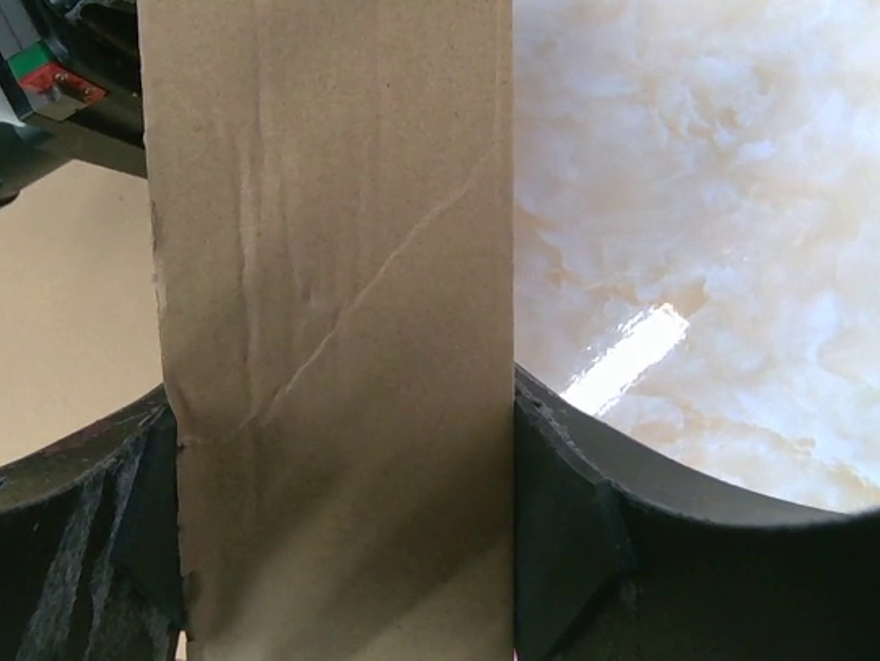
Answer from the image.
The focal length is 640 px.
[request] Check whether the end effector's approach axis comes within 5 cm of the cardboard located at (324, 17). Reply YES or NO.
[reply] NO
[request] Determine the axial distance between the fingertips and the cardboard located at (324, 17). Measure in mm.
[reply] About 13 mm along the axis.
